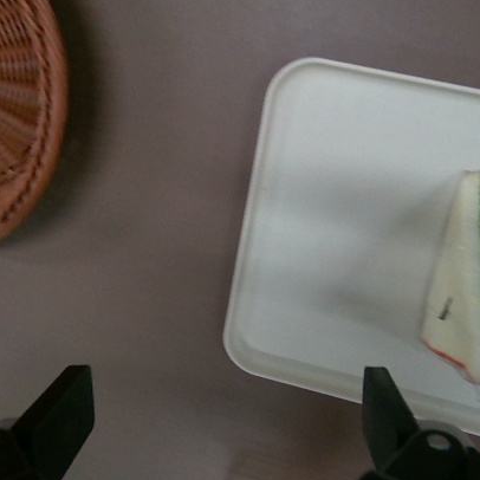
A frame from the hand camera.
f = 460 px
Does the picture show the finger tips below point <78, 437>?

No.

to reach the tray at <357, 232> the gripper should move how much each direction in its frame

Should be 3.3 inches right, 0.5 inches up and 7.9 inches forward.

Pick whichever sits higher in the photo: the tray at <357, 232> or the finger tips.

In the photo, the tray at <357, 232> appears higher than the finger tips.

